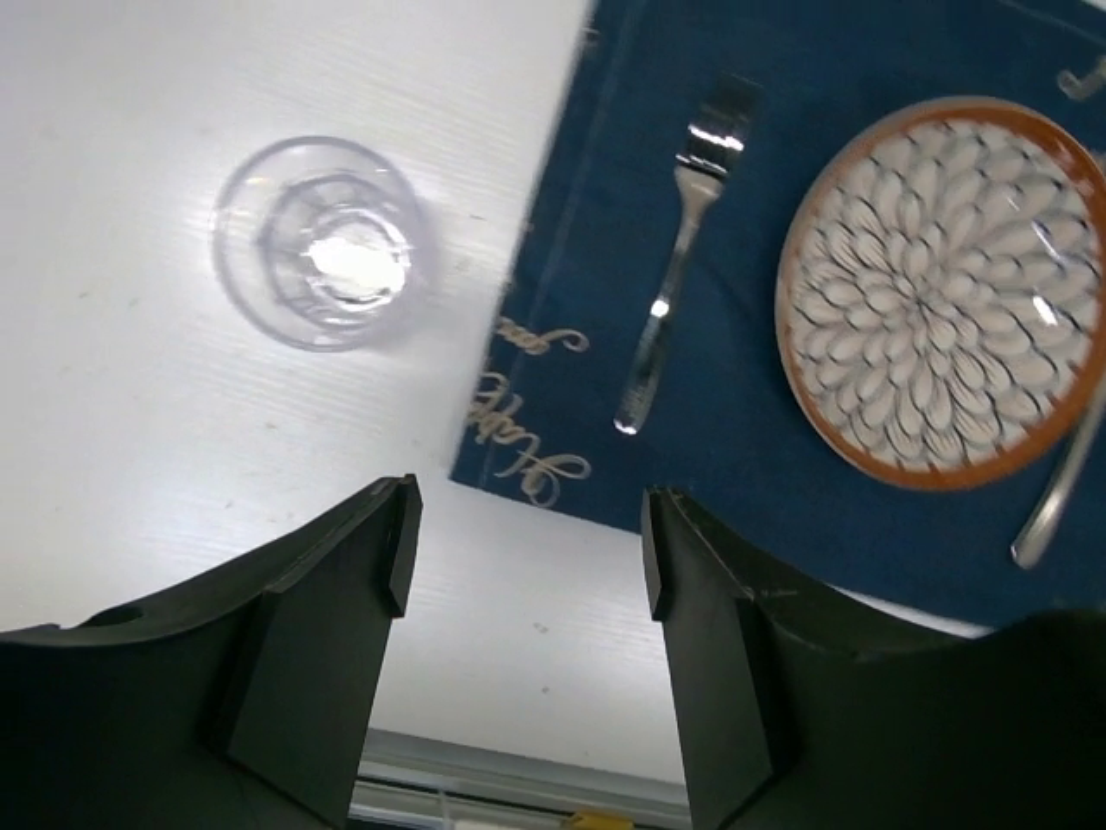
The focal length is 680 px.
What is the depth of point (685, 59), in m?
0.356
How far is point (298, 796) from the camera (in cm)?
9.0
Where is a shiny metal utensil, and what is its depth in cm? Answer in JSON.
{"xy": [719, 128], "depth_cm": 36.4}
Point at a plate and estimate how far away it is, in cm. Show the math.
Pixel: (942, 289)
Edge pixels: (940, 99), (940, 488)
Apparent size = 488 − 99 = 389 px
True size ≈ 20.8 cm
Distance = focal length × true size / apparent size = 680 × 20.8 / 389 = 36.4 cm
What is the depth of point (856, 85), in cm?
37.1
